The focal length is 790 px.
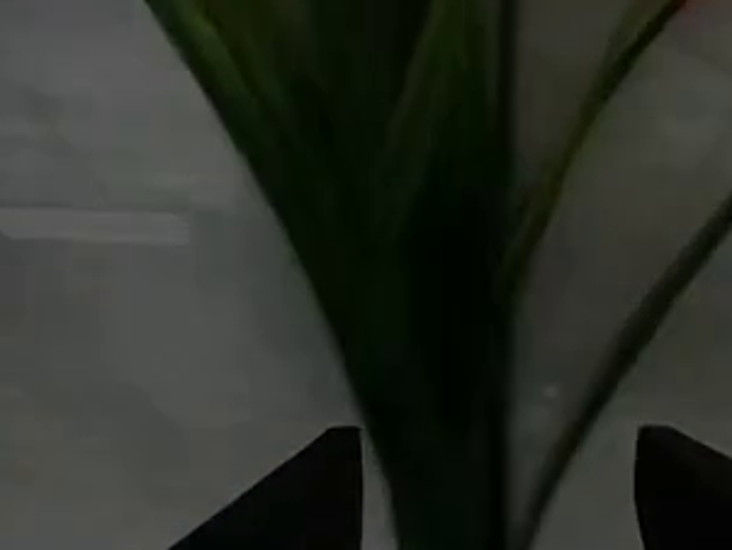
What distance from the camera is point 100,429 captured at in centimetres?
15.4

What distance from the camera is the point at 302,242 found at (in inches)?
5.14

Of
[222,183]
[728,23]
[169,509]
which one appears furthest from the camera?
[169,509]

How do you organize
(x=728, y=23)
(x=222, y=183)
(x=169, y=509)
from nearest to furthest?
(x=728, y=23)
(x=222, y=183)
(x=169, y=509)

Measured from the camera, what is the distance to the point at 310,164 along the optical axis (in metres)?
0.126

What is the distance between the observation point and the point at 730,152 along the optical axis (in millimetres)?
117

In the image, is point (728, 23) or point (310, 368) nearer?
point (728, 23)

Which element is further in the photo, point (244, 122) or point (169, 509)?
point (169, 509)

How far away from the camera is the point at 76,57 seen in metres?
0.134

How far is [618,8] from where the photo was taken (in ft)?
0.375

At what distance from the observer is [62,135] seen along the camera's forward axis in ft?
0.453

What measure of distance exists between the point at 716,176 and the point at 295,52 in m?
0.067

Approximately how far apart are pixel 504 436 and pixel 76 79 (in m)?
0.094

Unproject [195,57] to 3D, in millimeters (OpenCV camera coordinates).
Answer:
(-26, -34, 127)

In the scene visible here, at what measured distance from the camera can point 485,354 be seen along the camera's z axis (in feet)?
0.429

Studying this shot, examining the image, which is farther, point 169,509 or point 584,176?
point 169,509

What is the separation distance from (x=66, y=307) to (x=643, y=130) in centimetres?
10.5

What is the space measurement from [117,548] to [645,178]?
125mm

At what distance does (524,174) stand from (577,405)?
0.041 meters

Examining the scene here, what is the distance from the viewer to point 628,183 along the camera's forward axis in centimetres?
12.1

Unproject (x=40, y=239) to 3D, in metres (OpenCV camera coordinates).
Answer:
(-0.058, -0.006, 0.145)

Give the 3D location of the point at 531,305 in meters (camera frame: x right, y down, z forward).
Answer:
(0.028, 0.005, 0.130)
